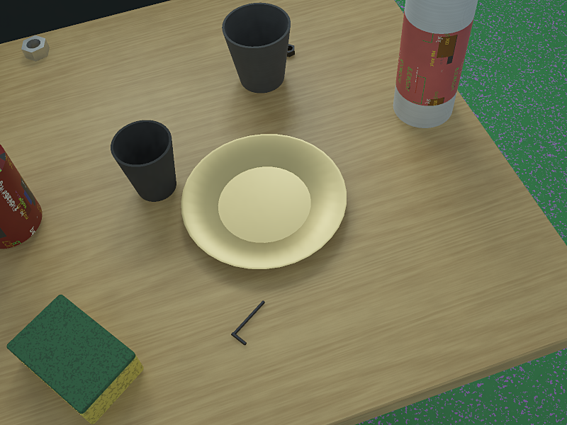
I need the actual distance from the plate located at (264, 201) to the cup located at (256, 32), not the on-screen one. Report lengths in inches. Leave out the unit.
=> 9.8
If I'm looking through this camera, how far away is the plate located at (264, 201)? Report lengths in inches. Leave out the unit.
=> 29.8
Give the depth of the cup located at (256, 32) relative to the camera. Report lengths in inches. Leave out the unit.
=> 33.8
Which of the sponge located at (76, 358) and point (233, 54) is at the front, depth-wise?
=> sponge located at (76, 358)
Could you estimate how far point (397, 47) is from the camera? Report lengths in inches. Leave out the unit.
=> 35.4
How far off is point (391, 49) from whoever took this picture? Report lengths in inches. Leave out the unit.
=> 35.3
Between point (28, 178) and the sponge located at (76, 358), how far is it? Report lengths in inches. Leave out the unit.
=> 11.2
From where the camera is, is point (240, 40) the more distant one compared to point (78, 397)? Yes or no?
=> yes
